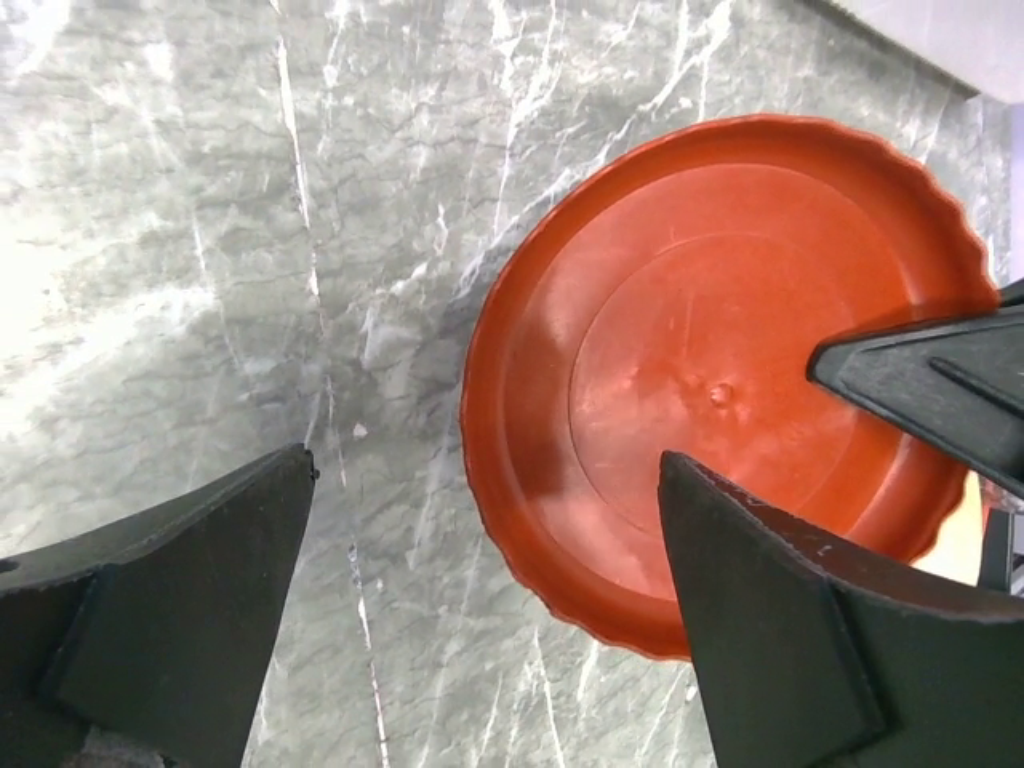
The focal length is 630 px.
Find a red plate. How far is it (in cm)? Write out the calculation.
Pixel: (656, 320)
Edges: (470, 484), (982, 265)
Span in pixels = √((982 - 470)² + (484 - 265)²) = 557 px
Real span ≈ 17.4 cm
Distance = focal length · real span / span in pixels = 630 · 17.4 / 557 = 19.7 cm
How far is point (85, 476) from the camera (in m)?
0.19
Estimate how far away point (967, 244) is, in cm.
19.1
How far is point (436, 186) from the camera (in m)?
0.25
